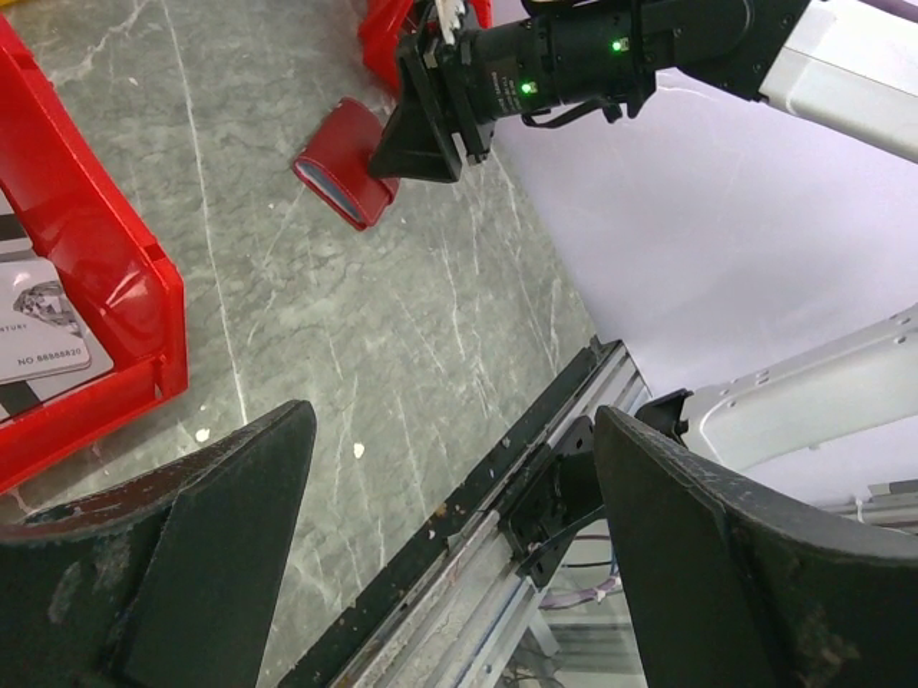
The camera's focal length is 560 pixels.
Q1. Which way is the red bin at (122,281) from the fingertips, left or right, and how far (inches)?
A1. left by 6.0 inches

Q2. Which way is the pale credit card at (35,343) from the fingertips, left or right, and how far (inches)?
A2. left by 7.6 inches

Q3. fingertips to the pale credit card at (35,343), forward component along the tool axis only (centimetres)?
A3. 7.9 centimetres

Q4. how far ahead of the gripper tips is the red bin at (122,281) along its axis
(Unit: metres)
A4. 0.100 metres

